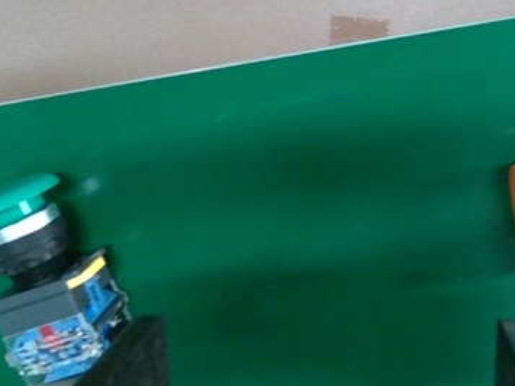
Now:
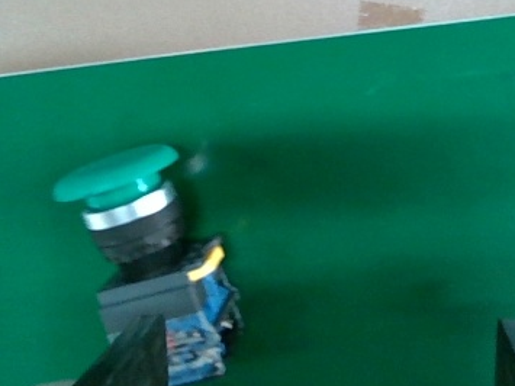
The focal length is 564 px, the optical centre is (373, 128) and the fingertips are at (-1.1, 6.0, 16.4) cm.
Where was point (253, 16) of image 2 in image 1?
[235, 35]
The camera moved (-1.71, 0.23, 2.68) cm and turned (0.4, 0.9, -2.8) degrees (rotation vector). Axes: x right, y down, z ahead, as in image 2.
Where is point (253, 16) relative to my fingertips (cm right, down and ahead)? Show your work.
Match in image 1: (235, 35)
Lens distortion: small
With the camera's turn undone = (235, 35) rotated by (-0.4, -0.9, 2.8) degrees = (230, 32)
Shift in x = 230 - 253 = -23 px
Pixels from centre = 230 - 373 = -143 px
Depth = (focal length × move right - pixels from centre × move ahead) / shift = (564 × (-1.71) - (-143) × 2.68) / (-23) = (-964.44 - (-383.24)) / (-23) = -581.2 / (-23) = 25.3 cm
Right of the camera = (x - centre x) × depth / focal length = (253 - 373) × 25.3 / 564 = -5.4 cm
Down from the camera = (y - centre y) × depth / focal length = (16 - 128) × 25.3 / 564 = -5.0 cm
Offset = (right, down, depth) - fingertips = (-5.4, -5.0, 25.3) - (-1.1, 6.0, 16.4) = (-4.3, -11.0, 8.9) cm
Between the fingers? no
